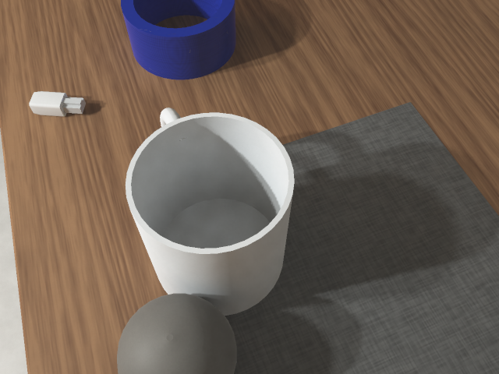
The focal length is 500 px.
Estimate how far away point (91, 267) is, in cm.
34.5
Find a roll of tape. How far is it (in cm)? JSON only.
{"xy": [181, 44], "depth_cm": 40.6}
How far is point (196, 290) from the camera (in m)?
0.29
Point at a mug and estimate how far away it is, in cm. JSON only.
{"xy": [213, 206], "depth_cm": 36.5}
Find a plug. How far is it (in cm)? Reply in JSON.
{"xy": [55, 104], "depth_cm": 40.6}
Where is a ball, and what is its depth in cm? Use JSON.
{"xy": [177, 338], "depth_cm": 25.2}
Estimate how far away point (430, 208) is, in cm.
36.9
